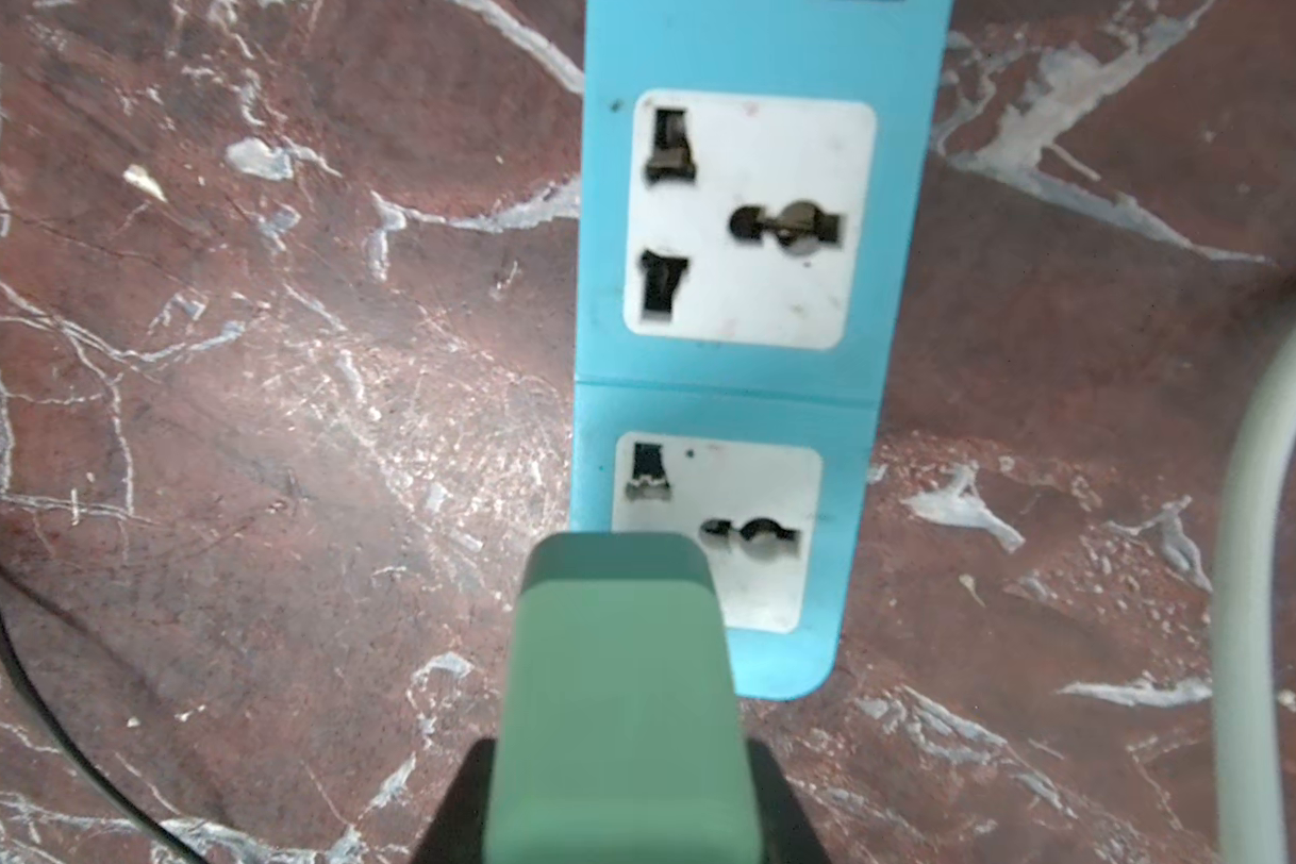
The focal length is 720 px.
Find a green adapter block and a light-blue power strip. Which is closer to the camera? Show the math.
Green adapter block: at (618, 688), depth ≈ 7.6 cm
Light-blue power strip: at (762, 37), depth ≈ 9.9 cm
Comparison: 7.6 < 9.9
Answer: green adapter block
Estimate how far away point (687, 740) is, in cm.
7.0
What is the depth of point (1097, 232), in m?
0.13
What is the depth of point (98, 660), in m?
0.19
